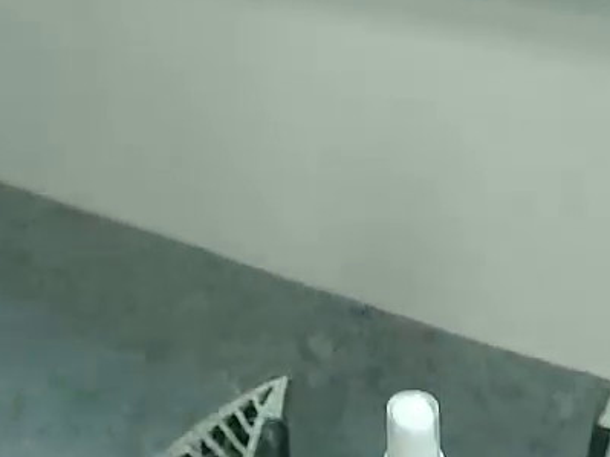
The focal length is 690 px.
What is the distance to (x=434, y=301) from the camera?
458 mm

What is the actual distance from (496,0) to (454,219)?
0.430ft

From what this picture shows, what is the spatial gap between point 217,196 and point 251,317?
0.096 metres

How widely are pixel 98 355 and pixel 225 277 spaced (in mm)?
108

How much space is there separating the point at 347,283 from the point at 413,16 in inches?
7.71

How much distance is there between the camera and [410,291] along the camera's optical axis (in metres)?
0.464

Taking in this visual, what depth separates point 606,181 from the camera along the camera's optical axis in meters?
0.358

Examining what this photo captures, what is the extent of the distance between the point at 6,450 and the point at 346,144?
26.5cm

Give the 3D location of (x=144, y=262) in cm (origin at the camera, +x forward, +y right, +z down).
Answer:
(53.7, -12.2, 2.6)

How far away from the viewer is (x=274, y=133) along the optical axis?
461mm

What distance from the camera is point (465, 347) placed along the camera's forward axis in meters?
0.448

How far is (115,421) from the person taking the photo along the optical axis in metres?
0.410

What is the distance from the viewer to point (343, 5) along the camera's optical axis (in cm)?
38.9

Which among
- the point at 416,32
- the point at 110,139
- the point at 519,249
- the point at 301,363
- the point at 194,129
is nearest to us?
the point at 416,32

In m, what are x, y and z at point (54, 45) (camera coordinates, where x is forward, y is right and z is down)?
(0.527, -0.181, -0.132)

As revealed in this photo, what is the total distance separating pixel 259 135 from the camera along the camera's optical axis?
0.468m

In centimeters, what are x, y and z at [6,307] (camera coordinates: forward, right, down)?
(49.9, -20.8, 5.6)

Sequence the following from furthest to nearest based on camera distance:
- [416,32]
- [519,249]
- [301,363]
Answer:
[301,363]
[519,249]
[416,32]

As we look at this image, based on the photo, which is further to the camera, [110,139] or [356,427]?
[110,139]

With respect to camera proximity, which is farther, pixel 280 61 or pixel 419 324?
pixel 419 324

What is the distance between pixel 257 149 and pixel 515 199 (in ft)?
0.584

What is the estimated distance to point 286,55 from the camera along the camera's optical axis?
0.426 meters

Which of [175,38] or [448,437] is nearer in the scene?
[448,437]
